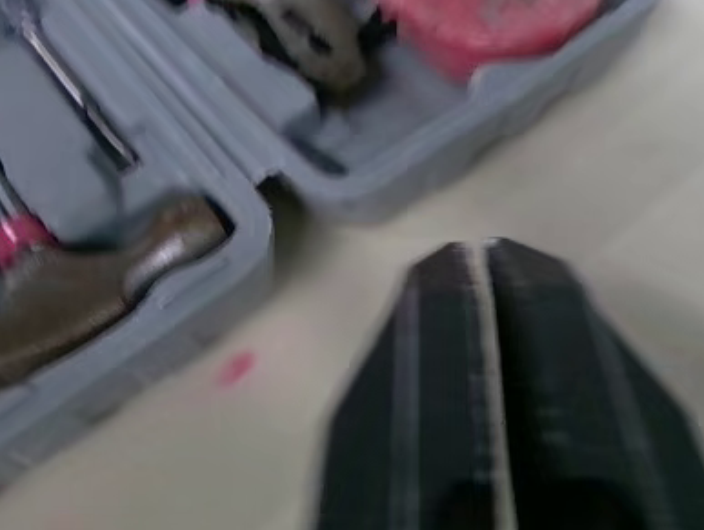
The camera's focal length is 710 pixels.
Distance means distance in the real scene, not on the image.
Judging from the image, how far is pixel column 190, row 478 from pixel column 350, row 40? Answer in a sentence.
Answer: The Euclidean distance from pixel column 190, row 478 to pixel column 350, row 40 measures 11.3 cm.
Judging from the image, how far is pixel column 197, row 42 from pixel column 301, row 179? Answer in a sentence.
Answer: The Euclidean distance from pixel column 197, row 42 to pixel column 301, row 179 measures 5.5 cm.
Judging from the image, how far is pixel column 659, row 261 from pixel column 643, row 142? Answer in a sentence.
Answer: The Euclidean distance from pixel column 659, row 261 to pixel column 643, row 142 measures 3.6 cm.
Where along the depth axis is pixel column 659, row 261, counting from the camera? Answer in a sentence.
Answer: Pixel column 659, row 261 sits 16.3 cm from the camera.
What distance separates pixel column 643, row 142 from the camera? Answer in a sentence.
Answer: Looking through the camera, pixel column 643, row 142 is about 17.9 cm away.
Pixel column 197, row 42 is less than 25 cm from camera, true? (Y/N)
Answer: Y
